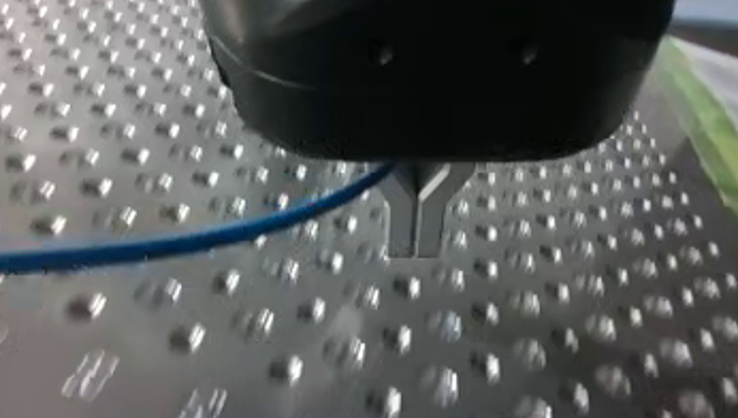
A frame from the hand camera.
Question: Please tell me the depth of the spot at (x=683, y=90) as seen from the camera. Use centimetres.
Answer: Its depth is about 43.2 cm.

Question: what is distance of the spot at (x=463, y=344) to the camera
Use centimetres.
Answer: Estimated at 14.5 cm.

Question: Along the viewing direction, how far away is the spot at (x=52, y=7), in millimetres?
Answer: It's about 255 mm away.

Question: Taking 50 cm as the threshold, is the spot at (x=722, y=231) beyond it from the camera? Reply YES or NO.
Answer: NO.

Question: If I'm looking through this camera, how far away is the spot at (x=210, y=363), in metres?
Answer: It's about 0.120 m away.

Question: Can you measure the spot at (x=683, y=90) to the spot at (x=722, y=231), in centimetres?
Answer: Straight line: 22.4 cm.

